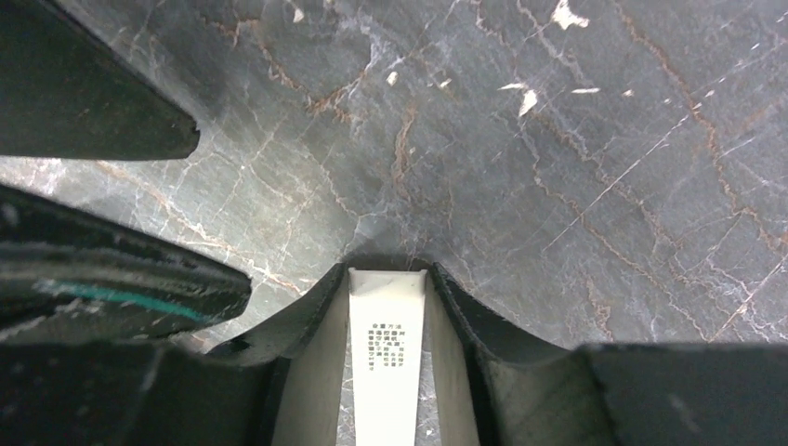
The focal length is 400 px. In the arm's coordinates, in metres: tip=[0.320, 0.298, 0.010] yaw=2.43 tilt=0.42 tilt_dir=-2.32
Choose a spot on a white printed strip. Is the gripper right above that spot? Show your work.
White printed strip: pixel (387, 292)
Going straight down, the gripper lands at: (387, 266)
Offset right in the picture: about -0.001 m
Offset up in the picture: about -0.011 m
Picture right, in the arm's axes = (cos(yaw), sin(yaw)) = (cos(2.43), sin(2.43)) = (-0.757, 0.653)
Picture up, in the arm's axes = (-sin(yaw), cos(yaw)) = (-0.653, -0.757)
Move = offset right * picture right + offset up * picture up = -0.001 * (-0.757, 0.653) + (-0.011) * (-0.653, -0.757) = (0.008, 0.008) m
Target = tip + move = (0.320, 0.298) + (0.008, 0.008) = (0.328, 0.306) m
Length of the move = sqrt(0.008^2 + 0.008^2) = 0.011 m
Lined up (within 0.02 m)? 0.011 < 0.02, so yes
